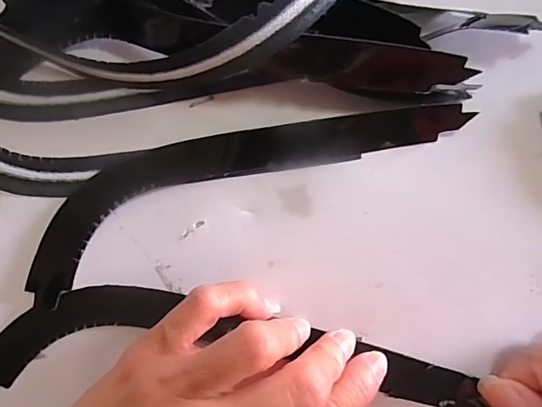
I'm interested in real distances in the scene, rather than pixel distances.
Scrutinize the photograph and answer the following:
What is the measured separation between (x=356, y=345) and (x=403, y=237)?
53 millimetres

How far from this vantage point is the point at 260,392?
0.450 feet

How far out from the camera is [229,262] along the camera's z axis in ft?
0.624

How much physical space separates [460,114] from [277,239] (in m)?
0.098

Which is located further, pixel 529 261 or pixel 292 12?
pixel 529 261

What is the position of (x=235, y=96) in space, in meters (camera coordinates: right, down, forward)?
(-0.016, -0.049, 0.193)

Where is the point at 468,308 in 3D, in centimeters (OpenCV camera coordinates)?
(9.1, 4.8, 19.0)

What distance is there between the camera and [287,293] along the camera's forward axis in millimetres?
191

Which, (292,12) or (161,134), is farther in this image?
(161,134)

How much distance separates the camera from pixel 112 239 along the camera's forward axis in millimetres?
191

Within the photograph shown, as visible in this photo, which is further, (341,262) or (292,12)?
(341,262)

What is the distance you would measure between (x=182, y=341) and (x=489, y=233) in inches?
5.61

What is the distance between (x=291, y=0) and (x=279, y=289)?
0.392 feet

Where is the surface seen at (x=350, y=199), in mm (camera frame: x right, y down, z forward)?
(36, -2, 191)

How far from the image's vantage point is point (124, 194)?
189 millimetres

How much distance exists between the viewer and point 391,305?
0.188m

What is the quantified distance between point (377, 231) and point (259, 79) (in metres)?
0.089

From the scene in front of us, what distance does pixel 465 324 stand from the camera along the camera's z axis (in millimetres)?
189

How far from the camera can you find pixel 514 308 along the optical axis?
188 mm

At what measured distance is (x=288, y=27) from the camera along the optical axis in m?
0.158
